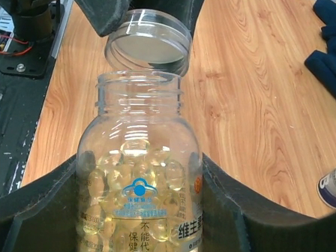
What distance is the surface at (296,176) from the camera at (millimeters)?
Approximately 450 mm.

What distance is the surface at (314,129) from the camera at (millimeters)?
Approximately 511 mm.

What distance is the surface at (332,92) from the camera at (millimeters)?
Approximately 565 mm.

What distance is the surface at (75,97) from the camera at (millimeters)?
Approximately 458 mm.

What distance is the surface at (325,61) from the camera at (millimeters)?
Approximately 577 mm.

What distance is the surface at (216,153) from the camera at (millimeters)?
Approximately 448 mm.

